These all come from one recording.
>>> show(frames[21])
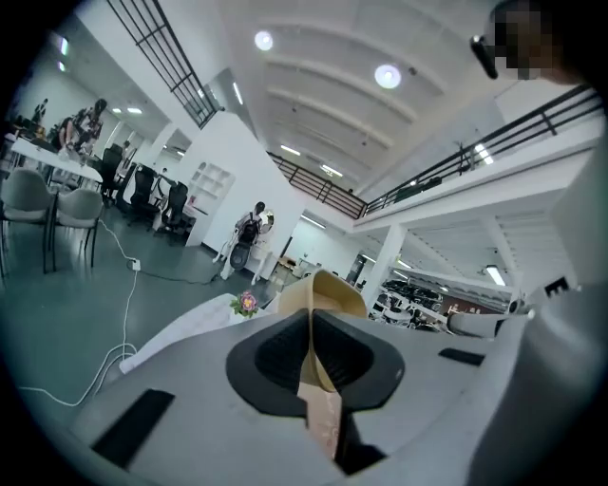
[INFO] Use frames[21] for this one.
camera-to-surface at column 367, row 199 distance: 24.7 feet
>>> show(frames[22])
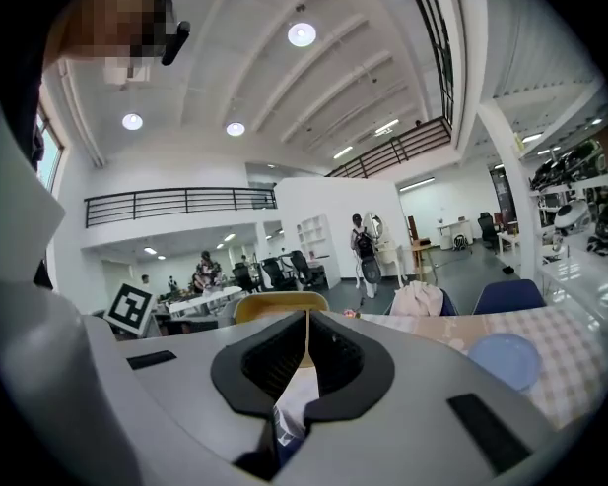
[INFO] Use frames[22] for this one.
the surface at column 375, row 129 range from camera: 18.8 feet
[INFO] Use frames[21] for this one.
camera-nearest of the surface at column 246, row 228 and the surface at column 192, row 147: the surface at column 246, row 228
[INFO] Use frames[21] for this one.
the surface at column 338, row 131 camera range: 17.1 feet
